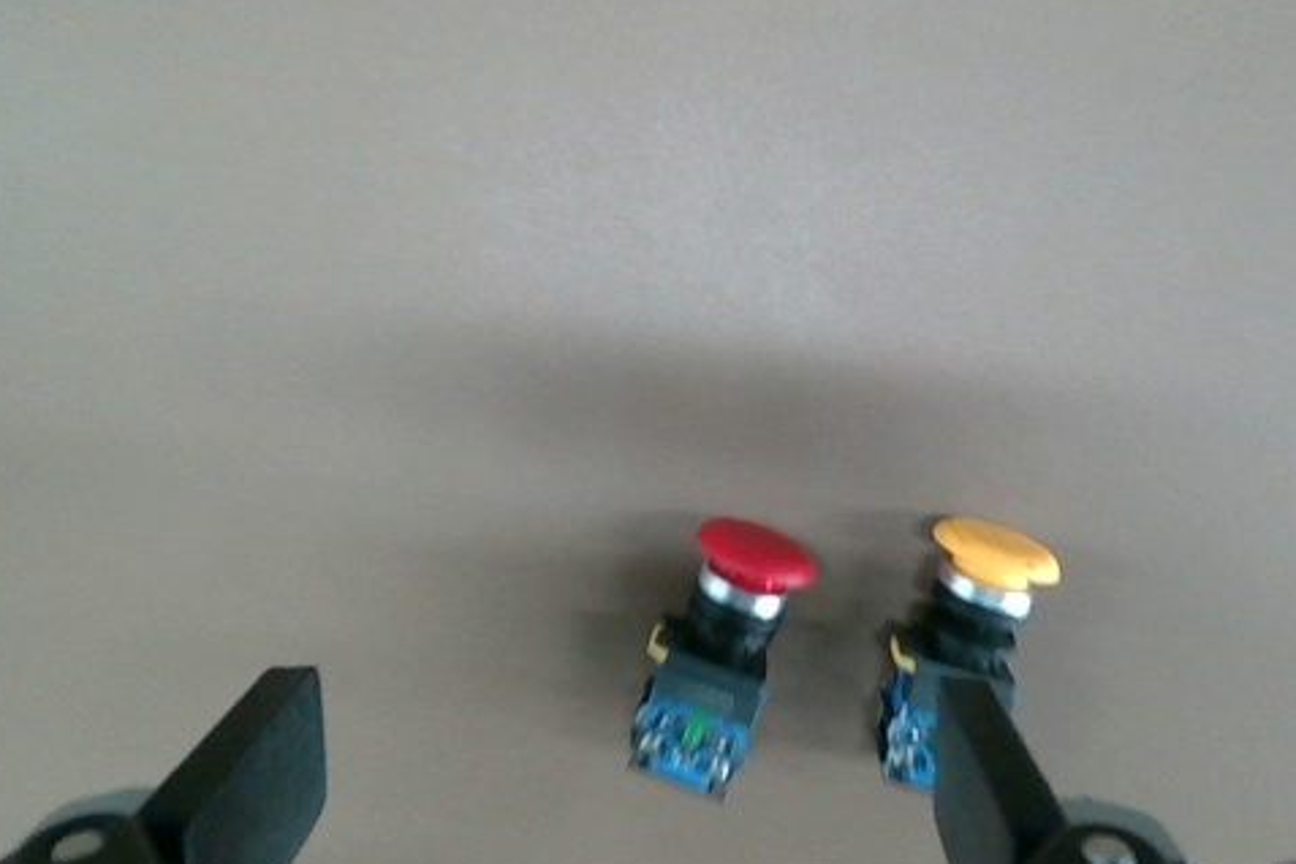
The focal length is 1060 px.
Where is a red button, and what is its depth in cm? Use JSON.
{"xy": [745, 552], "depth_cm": 31.9}
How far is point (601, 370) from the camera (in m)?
0.344
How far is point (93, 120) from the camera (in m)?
0.346
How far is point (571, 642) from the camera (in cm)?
34.8
